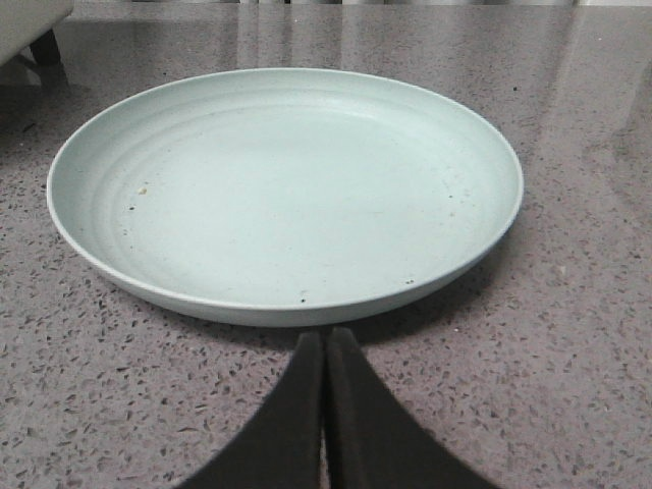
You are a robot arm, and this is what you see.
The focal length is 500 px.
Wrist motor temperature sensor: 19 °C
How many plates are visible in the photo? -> There is one plate visible in the photo.
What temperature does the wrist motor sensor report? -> The wrist motor sensor reports a temperature of 19 °C.
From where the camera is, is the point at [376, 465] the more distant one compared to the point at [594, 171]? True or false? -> false
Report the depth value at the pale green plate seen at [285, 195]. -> 9.4 inches
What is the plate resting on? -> The plate is resting on a speckled countertop.
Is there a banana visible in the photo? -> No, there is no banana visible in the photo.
